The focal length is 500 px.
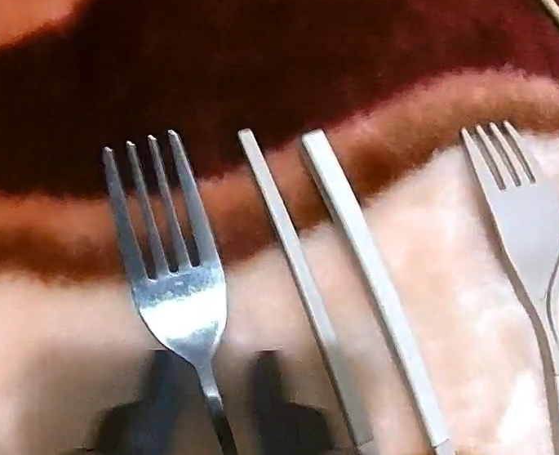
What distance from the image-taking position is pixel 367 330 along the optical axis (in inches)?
5.07

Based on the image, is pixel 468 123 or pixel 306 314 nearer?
pixel 306 314

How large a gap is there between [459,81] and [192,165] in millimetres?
90

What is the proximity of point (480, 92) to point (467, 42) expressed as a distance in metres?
0.020

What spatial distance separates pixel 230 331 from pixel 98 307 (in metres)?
0.034

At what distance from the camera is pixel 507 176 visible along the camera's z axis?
0.141 metres

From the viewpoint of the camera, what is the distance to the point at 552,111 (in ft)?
0.508

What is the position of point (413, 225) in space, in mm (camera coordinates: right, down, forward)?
(37, -1, 137)

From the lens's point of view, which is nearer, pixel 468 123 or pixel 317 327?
pixel 317 327

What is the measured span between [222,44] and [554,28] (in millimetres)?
131

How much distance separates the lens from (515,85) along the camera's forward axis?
0.508 feet

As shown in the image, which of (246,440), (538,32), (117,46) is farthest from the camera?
(538,32)

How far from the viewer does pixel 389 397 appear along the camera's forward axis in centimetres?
12.5

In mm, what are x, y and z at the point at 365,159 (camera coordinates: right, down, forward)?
(24, -19, 140)

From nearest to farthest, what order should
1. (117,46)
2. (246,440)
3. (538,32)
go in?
1. (246,440)
2. (117,46)
3. (538,32)

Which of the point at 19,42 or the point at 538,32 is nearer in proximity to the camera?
the point at 19,42

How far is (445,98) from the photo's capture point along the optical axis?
5.87 inches

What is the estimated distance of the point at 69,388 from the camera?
114 mm

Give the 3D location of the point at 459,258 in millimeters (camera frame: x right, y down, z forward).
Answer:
(51, 9, 137)

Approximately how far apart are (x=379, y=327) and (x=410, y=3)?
0.108 m

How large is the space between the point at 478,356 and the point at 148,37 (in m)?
0.133

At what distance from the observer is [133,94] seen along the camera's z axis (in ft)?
0.444

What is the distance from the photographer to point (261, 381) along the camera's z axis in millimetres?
106
